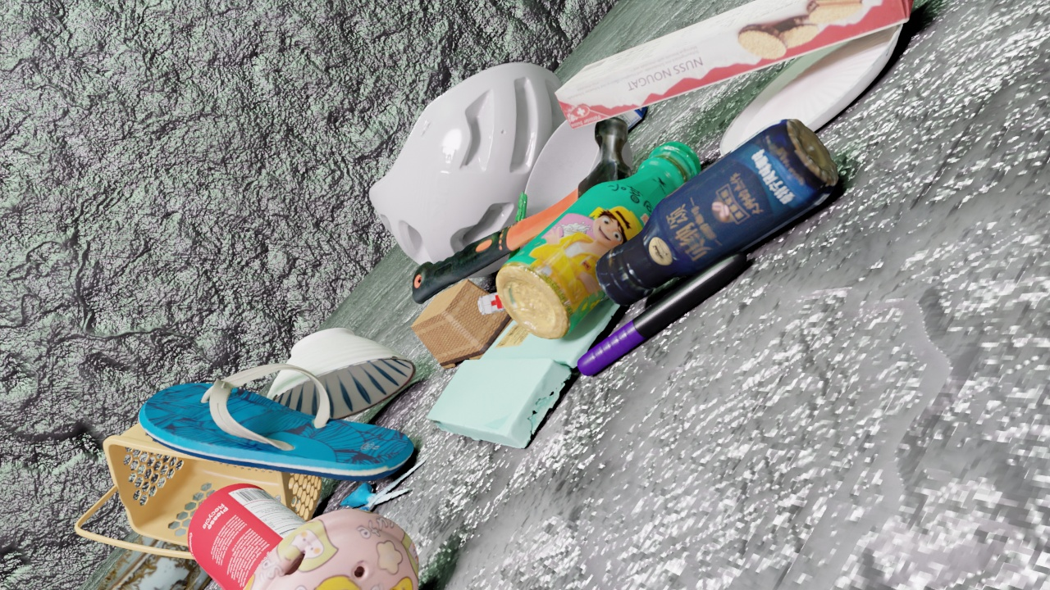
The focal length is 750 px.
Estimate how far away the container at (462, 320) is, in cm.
78.5
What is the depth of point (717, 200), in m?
0.447
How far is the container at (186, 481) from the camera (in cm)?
73.3
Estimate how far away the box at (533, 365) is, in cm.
60.5
